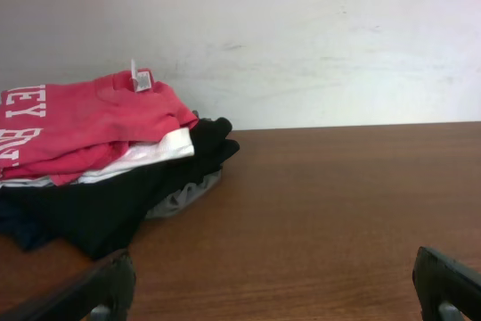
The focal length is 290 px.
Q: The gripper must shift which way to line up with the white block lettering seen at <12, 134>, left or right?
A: left
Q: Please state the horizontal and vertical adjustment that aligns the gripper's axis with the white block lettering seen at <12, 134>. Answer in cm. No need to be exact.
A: left 30 centimeters, down 4 centimeters
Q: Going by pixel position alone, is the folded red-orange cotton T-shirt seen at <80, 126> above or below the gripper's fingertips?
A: above
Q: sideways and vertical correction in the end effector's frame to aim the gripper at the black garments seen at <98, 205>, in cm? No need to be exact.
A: left 20 centimeters, down 11 centimeters
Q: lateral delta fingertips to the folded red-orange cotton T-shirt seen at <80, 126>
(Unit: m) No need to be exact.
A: left 0.23 meters
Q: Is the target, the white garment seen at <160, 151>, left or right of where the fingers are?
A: left
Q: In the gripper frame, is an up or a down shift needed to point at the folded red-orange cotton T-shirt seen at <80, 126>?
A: down
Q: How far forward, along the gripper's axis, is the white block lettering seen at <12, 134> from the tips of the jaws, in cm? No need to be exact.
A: approx. 23 centimeters
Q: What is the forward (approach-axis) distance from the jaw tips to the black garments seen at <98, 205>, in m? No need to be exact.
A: approx. 0.20 meters
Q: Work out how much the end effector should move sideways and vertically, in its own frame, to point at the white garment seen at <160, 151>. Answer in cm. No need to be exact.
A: left 14 centimeters, down 7 centimeters
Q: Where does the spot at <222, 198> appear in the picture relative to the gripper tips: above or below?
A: above
